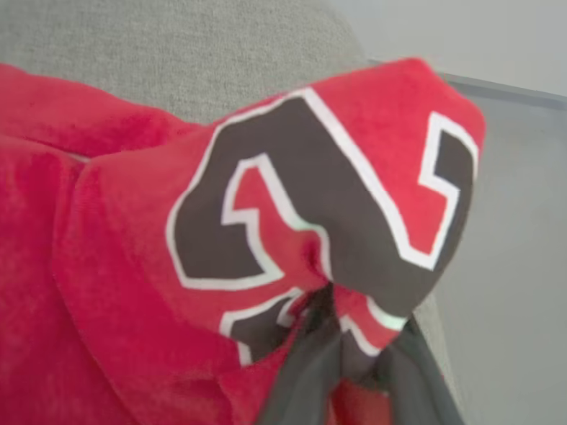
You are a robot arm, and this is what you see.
* **3D distance between the spot at pixel x=509, y=52 and the spot at pixel x=85, y=66:** 0.746 m.
* **the spot at pixel x=333, y=47 distance from the spot at pixel x=78, y=40:** 0.184 m.
* **point-to-point distance the spot at pixel x=76, y=16–the spot at pixel x=418, y=25:** 0.525 m.
* **the spot at pixel x=76, y=16 vs the spot at pixel x=509, y=52 closest:** The spot at pixel x=76, y=16.
* **the spot at pixel x=521, y=50 distance from viewpoint:** 0.659 m.
